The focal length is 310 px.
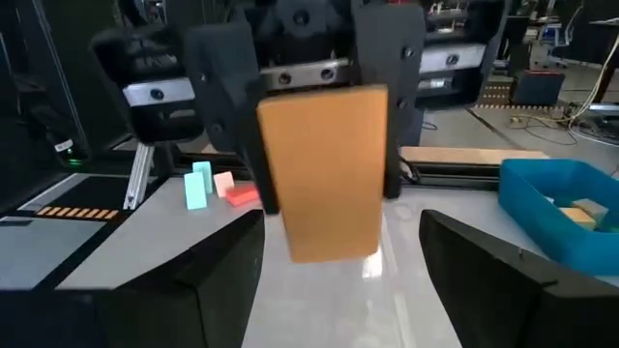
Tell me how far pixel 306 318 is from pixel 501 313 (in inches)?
11.02

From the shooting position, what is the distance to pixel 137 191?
507mm

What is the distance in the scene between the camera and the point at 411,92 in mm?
136

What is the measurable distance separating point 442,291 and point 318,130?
0.058 meters

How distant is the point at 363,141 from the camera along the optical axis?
8.5 centimetres

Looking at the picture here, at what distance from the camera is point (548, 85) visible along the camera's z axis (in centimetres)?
367.8

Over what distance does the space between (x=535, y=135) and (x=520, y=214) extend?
10.715 ft

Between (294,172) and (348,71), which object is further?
(348,71)

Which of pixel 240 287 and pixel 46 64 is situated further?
pixel 46 64

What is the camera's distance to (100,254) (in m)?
0.402

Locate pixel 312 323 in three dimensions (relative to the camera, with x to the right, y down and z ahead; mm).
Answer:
(6, 149, 312)

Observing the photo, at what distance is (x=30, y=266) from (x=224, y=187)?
0.875 ft

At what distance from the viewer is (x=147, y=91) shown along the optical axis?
0.149m

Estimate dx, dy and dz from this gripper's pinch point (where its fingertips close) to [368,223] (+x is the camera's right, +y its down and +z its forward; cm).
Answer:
(0.9, -0.3, -1.0)

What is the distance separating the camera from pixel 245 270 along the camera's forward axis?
0.085 m

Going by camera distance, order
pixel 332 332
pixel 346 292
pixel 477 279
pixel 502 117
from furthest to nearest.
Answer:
1. pixel 502 117
2. pixel 346 292
3. pixel 332 332
4. pixel 477 279

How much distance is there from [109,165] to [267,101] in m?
0.648

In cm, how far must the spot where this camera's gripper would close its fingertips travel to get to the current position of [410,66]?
7.4

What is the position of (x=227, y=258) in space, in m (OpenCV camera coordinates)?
(-0.019, 0.020, 0.073)

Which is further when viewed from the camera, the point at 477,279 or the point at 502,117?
the point at 502,117

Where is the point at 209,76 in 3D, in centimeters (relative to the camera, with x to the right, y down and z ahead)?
(-4.0, -4.0, 12.9)

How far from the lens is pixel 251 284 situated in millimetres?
91

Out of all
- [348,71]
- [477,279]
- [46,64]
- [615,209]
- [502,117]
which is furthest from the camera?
[502,117]

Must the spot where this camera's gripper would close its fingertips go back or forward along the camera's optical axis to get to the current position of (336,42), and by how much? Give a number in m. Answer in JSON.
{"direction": "forward", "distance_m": 0.034}

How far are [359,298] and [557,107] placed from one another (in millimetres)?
4661

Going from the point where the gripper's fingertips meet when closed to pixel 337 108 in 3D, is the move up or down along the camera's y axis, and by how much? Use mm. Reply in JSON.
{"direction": "up", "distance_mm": 35}

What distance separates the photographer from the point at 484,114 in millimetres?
3692
